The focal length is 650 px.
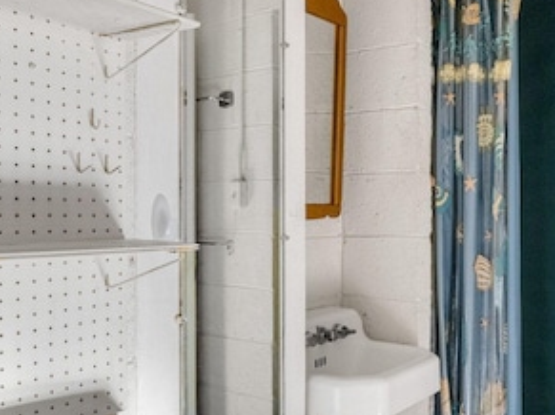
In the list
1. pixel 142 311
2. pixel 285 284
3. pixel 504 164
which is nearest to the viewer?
pixel 142 311

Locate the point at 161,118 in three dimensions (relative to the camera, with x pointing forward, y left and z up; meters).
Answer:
(1.45, 0.24, 0.19)

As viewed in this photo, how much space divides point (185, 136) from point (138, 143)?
4.4 inches

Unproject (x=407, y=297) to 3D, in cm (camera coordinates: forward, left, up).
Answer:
(220, -45, -31)

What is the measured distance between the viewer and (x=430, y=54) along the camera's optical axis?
2211 mm

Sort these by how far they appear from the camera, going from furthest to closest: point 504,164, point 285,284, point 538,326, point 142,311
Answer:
point 538,326 > point 504,164 > point 285,284 > point 142,311

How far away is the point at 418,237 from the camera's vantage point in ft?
7.13

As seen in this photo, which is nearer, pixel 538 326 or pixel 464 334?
pixel 464 334

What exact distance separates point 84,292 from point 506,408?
1.46m

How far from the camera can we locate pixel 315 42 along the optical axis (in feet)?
7.18

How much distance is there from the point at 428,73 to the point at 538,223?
3.08 feet

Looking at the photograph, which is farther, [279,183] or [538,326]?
[538,326]

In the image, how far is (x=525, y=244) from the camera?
2702 mm

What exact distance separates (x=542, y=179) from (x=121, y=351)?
1.96m

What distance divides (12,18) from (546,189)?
2135 millimetres

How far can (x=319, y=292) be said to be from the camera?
7.54 feet

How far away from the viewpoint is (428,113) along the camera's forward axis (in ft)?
7.19

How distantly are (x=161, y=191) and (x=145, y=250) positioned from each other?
0.31 metres

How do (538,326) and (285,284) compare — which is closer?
(285,284)

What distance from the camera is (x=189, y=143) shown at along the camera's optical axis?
1.50m

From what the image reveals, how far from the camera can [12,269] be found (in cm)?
126

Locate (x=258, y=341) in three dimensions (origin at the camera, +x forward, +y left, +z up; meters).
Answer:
(1.70, 0.04, -0.35)

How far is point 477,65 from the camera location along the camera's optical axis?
6.97 ft
